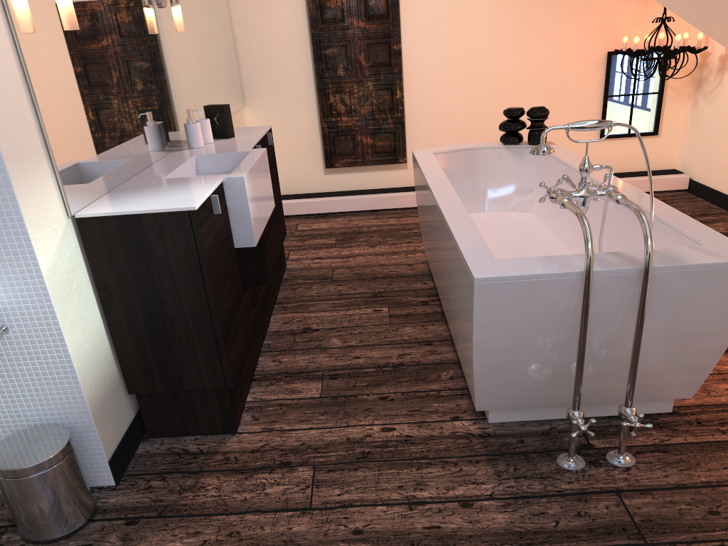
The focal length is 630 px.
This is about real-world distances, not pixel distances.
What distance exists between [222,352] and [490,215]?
6.65ft

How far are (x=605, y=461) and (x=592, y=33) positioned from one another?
3.75 m

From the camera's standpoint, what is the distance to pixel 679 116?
4.91 metres

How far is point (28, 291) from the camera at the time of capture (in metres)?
1.72

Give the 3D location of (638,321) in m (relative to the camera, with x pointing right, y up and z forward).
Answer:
(0.77, -0.07, 1.76)

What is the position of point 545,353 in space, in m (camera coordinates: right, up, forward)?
(0.55, -0.17, 1.92)

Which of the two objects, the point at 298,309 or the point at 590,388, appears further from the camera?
the point at 298,309

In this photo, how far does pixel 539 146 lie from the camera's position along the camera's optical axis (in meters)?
1.84

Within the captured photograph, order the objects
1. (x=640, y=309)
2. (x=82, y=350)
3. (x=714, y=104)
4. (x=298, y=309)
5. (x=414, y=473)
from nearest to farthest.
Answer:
1. (x=640, y=309)
2. (x=82, y=350)
3. (x=414, y=473)
4. (x=298, y=309)
5. (x=714, y=104)

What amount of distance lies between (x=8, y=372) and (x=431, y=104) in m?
3.80

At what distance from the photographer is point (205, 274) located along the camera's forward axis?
6.45 feet

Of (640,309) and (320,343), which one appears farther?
(320,343)

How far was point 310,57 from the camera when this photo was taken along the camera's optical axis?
4.71m

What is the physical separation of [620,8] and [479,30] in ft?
3.38

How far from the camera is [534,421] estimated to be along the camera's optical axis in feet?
7.30

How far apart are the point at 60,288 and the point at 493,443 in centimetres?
144

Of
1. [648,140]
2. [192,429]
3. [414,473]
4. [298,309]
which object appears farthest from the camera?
[648,140]

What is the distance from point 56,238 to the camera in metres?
1.79

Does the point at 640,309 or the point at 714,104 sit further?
the point at 714,104

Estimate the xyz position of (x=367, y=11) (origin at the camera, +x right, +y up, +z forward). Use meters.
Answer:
(0.02, 2.07, 4.54)

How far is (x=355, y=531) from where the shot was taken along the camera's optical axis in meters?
1.81

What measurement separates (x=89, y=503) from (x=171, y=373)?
0.47 m

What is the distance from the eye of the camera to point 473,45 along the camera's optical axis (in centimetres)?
469
